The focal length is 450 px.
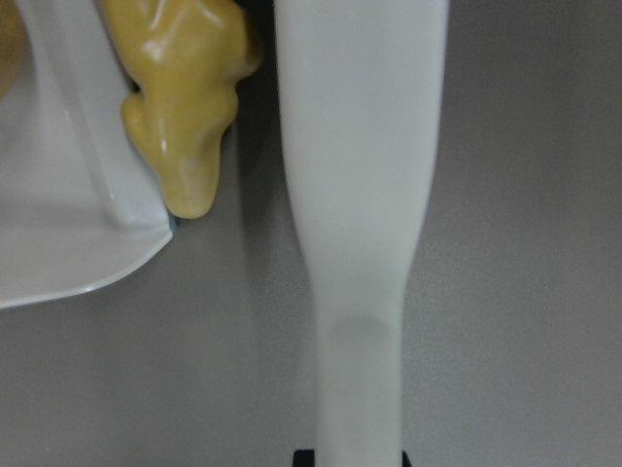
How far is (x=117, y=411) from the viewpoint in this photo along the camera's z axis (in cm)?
23.6

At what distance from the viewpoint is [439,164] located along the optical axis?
0.19 metres

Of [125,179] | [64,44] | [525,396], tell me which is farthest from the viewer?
[525,396]

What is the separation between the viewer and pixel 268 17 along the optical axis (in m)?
0.16

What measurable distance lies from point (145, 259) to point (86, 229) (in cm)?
2.7

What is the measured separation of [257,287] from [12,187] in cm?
10.9

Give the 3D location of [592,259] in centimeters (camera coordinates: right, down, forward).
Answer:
(13.1, 1.3, 20.9)

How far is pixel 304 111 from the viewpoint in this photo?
106 millimetres

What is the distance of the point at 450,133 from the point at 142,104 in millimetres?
117

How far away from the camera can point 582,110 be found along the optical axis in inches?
7.05

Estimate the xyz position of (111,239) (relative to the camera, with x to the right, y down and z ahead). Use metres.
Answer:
(-0.085, 0.003, 0.190)

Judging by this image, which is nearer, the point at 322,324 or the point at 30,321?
the point at 322,324

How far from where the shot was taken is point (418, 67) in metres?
0.10

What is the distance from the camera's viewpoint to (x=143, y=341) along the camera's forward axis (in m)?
0.22

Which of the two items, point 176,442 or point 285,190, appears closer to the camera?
point 285,190

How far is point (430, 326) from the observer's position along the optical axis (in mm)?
222

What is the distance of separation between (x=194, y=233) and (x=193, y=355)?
0.222ft

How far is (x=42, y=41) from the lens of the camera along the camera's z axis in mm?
158

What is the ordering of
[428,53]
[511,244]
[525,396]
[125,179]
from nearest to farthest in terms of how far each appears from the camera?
1. [428,53]
2. [125,179]
3. [511,244]
4. [525,396]

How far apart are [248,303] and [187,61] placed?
0.11 metres

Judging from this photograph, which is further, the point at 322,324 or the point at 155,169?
the point at 155,169

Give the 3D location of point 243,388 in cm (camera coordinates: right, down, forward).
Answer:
(-3.6, 8.1, 23.3)

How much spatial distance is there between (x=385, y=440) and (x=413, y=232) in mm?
59
